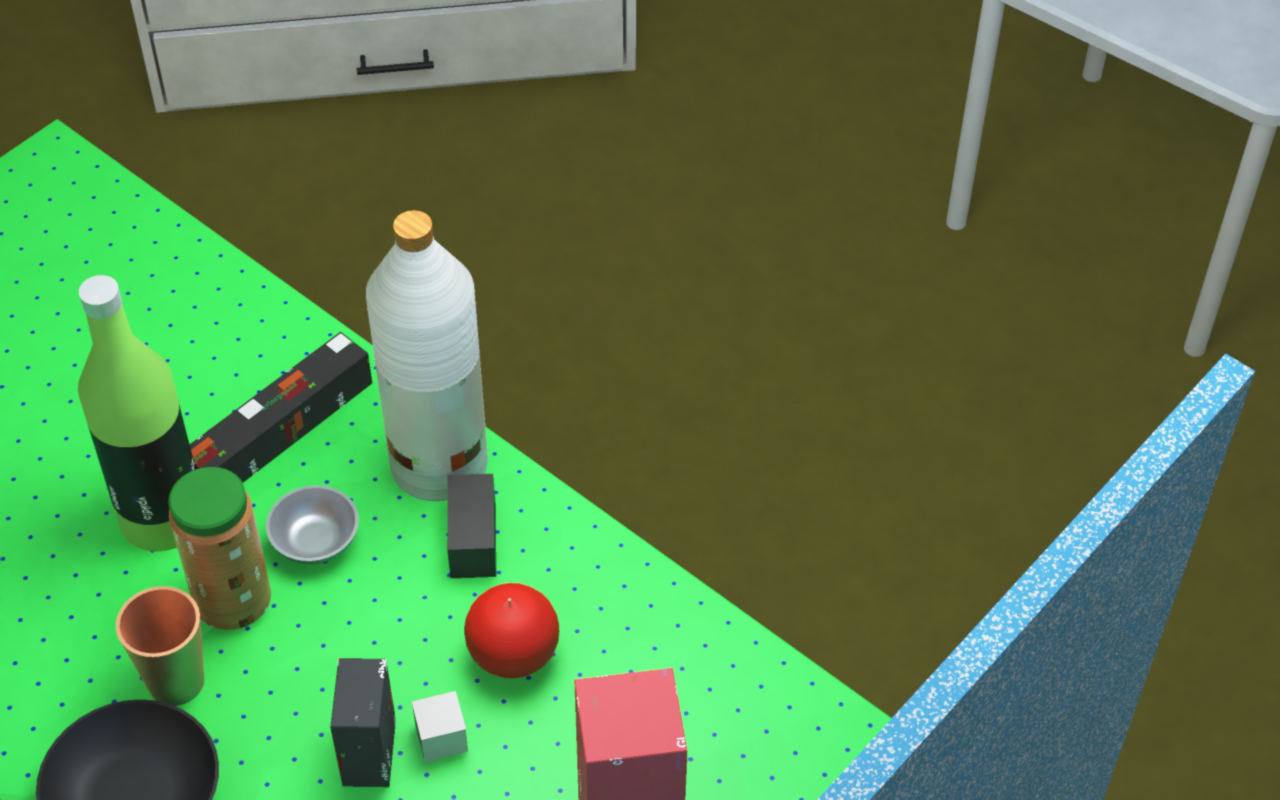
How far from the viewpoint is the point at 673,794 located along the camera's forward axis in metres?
1.637

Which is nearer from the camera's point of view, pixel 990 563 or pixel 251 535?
pixel 251 535

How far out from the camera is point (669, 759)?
1.595 m

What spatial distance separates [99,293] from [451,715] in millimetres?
434

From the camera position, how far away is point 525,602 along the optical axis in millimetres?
1804

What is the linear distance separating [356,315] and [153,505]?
117.2cm

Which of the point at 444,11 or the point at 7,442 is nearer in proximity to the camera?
the point at 7,442

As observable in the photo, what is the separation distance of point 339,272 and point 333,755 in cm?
136.6

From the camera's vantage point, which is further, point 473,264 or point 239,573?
point 473,264

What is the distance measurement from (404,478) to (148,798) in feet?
1.172

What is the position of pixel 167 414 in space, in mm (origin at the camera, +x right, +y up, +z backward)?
(-385, -12, -1801)

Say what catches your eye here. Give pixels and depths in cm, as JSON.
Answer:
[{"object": "bottle", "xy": [427, 361], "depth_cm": 180.2}, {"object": "jar", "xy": [219, 547], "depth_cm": 177.0}]

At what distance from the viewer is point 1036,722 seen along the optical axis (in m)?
1.335

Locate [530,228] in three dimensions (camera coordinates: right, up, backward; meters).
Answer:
(-0.155, 0.242, -3.123)

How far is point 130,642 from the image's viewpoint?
1788mm

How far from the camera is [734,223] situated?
3131mm

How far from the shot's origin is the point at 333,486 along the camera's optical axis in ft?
6.442

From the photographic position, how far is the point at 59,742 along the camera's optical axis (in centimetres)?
177.1
